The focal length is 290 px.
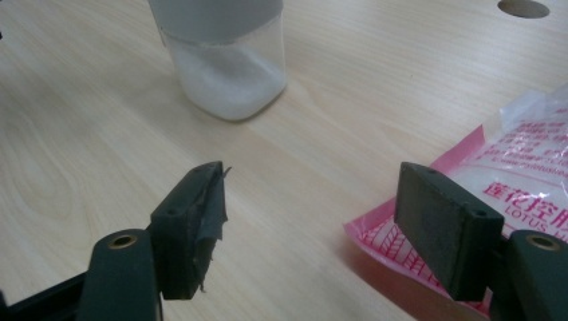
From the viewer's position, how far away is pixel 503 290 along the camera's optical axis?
0.063m

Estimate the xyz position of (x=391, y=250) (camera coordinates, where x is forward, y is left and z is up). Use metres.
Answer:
(0.147, -0.055, -0.045)

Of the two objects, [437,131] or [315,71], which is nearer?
[437,131]

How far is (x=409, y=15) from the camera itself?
321mm

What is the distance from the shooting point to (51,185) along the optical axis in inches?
7.85

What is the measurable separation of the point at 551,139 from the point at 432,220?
0.114m

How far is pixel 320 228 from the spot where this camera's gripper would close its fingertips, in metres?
0.067

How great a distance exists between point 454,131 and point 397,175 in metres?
0.063

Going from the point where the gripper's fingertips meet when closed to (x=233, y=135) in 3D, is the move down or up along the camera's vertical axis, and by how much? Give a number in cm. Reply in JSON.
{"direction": "up", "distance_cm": 2.8}

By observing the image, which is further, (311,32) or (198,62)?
(311,32)

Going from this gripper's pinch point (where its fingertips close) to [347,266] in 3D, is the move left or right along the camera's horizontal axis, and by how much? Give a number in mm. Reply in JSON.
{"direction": "right", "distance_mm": 26}

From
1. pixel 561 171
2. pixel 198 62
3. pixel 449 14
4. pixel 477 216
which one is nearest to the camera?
pixel 477 216

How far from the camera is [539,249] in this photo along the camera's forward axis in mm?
60

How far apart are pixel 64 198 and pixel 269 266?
0.479 ft

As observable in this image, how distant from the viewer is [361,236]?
0.513 feet

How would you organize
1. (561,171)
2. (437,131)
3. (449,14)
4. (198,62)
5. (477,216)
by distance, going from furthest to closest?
(449,14) > (437,131) > (198,62) > (561,171) > (477,216)

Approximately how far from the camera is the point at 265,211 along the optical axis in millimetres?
179

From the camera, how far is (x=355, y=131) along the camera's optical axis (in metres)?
0.217

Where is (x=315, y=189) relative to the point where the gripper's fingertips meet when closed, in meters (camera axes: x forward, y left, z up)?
(0.075, -0.012, -0.010)

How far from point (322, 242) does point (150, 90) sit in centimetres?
20.2

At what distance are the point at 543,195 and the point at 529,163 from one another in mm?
19

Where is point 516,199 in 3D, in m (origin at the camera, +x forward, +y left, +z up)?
(0.125, -0.101, -0.017)

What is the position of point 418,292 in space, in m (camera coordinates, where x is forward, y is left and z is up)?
(0.146, -0.069, -0.066)

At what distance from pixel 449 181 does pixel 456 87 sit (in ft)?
0.653

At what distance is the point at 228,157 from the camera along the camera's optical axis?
0.207m

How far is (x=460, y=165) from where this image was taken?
0.158 metres

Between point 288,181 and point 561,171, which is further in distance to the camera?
point 288,181
